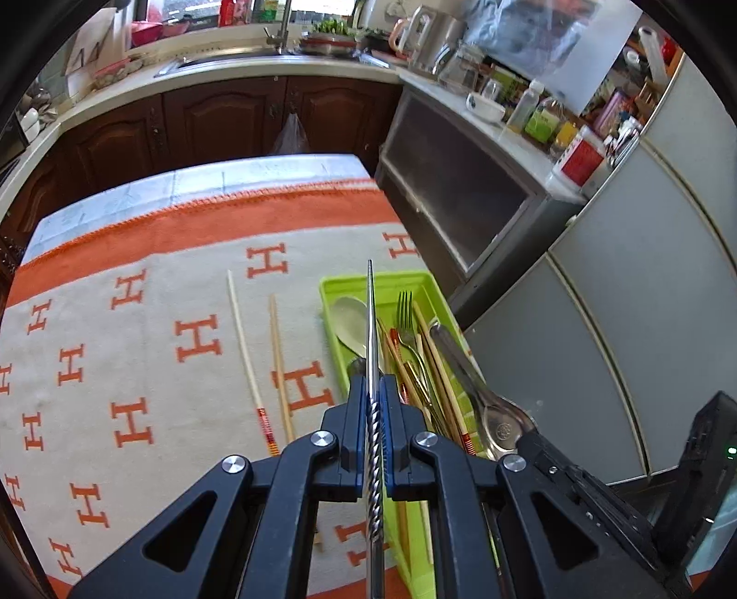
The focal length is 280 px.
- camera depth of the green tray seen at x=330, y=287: 257 millimeters
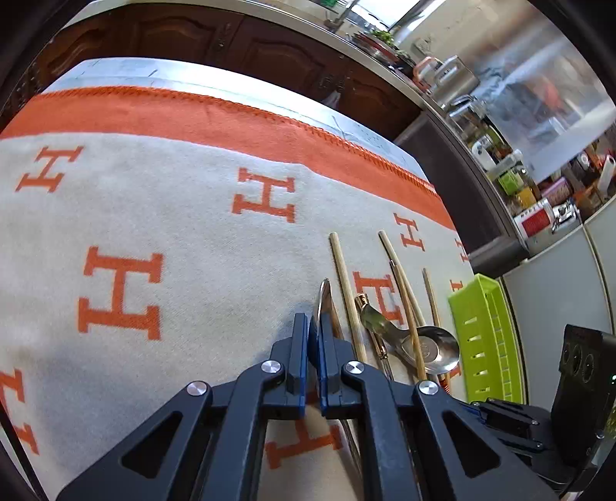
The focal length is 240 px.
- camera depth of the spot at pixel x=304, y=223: 170 millimeters
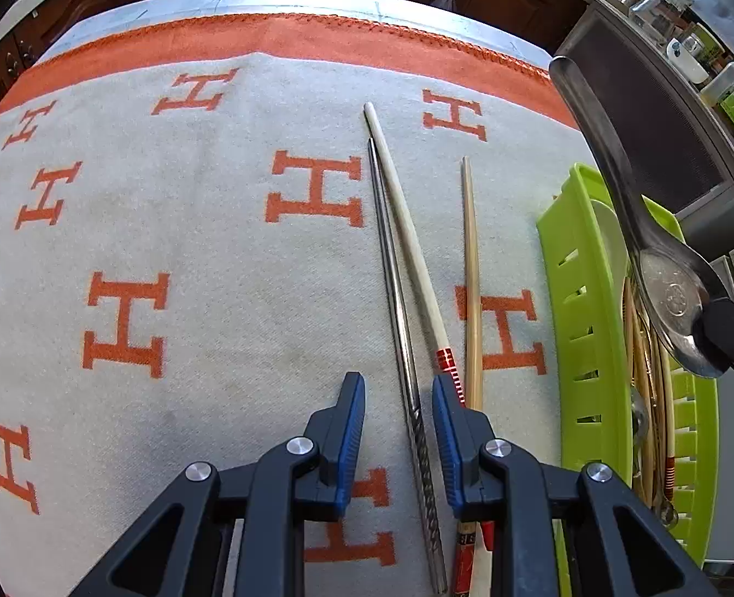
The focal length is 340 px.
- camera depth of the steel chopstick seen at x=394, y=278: 146 millimeters
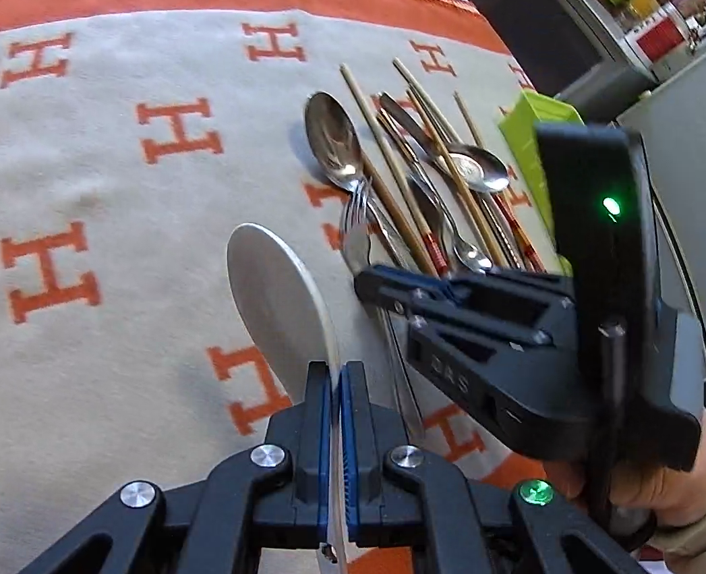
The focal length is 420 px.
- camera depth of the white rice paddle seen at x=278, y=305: 132 millimeters
